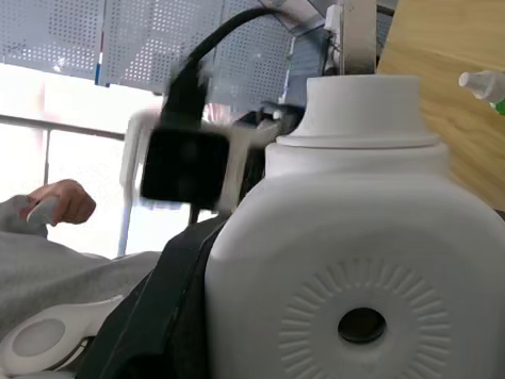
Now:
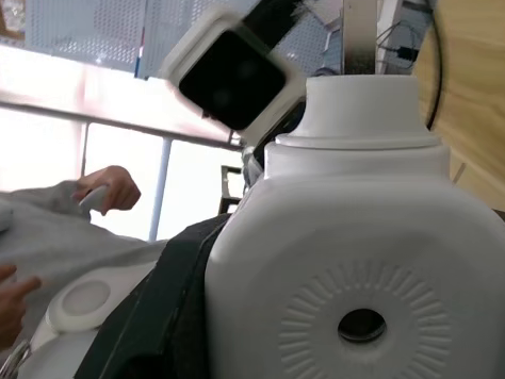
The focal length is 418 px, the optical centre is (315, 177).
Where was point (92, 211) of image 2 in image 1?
[48, 226]
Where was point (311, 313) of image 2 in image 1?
moved
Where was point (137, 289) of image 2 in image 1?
on the gripper
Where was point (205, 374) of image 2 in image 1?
on the gripper
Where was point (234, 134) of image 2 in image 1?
moved
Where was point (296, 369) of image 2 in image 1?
moved
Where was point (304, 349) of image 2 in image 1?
moved
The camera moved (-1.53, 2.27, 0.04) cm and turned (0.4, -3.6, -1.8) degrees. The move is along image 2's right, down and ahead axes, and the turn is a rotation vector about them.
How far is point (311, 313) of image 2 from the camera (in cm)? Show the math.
In image 1: it moved, so can't triangulate
Estimated depth: about 7.2 cm
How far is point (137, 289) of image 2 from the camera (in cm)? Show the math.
In image 1: it moves with the camera, so can't triangulate
Estimated depth: about 6.8 cm
